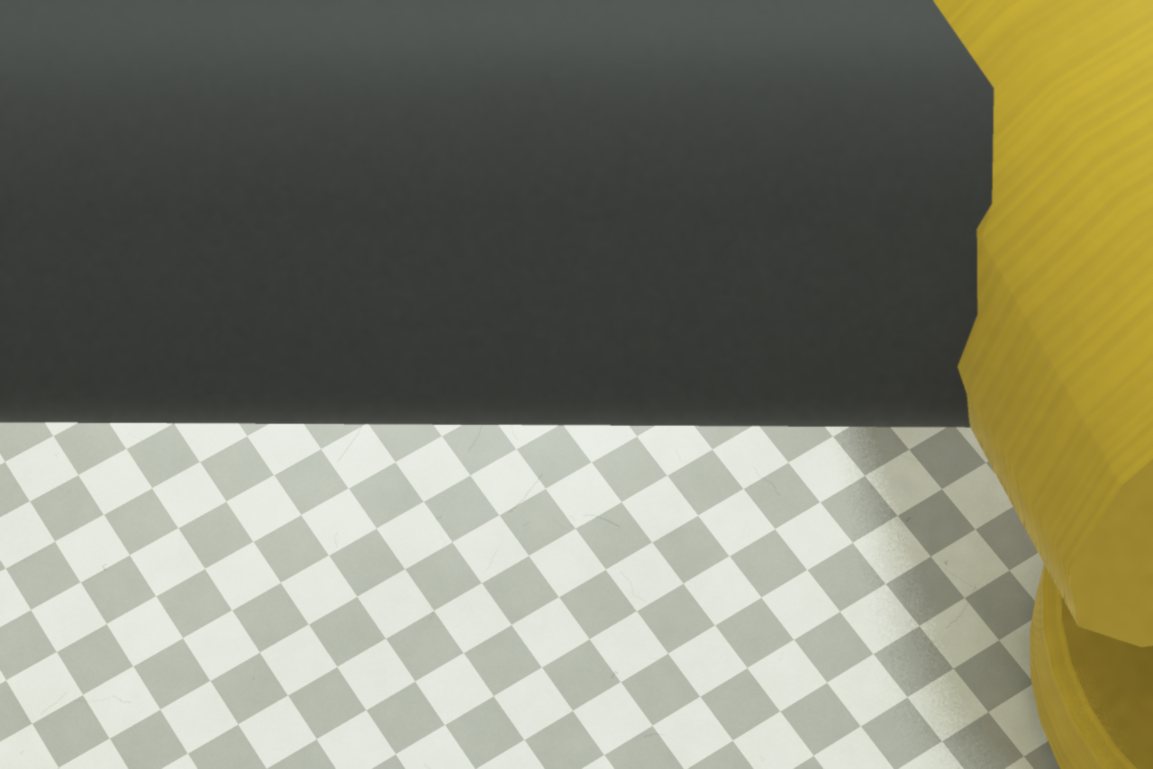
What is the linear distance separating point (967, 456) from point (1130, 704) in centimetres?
10.0

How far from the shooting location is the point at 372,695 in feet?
2.315

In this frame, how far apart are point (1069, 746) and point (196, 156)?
0.306 meters

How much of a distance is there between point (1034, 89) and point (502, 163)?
86 mm

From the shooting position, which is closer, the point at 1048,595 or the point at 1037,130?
the point at 1037,130

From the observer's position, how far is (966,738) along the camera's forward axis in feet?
2.284

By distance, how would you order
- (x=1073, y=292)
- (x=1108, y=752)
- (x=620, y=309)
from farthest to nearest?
(x=1108, y=752) → (x=620, y=309) → (x=1073, y=292)

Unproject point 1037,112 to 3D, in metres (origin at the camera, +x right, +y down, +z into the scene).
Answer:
(0.072, -0.042, 0.434)

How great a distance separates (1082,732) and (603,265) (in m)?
0.260

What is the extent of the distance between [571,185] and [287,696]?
0.287m

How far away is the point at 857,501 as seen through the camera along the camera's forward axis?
2.403 ft

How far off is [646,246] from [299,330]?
0.203ft

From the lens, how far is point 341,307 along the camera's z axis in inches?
18.26

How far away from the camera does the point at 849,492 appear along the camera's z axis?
2.408 ft

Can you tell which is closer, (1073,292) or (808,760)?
(1073,292)

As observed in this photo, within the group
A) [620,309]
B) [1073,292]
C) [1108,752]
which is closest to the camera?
[1073,292]

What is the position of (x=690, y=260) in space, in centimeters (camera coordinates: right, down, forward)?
(1.8, -2.0, 45.1)

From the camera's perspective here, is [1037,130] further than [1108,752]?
No

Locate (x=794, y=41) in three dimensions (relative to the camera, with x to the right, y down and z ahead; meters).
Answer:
(0.035, -0.056, 0.451)

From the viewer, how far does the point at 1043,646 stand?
68.0cm

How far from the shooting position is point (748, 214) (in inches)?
17.57

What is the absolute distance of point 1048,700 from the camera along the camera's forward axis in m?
0.681

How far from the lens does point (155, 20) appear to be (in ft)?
1.557
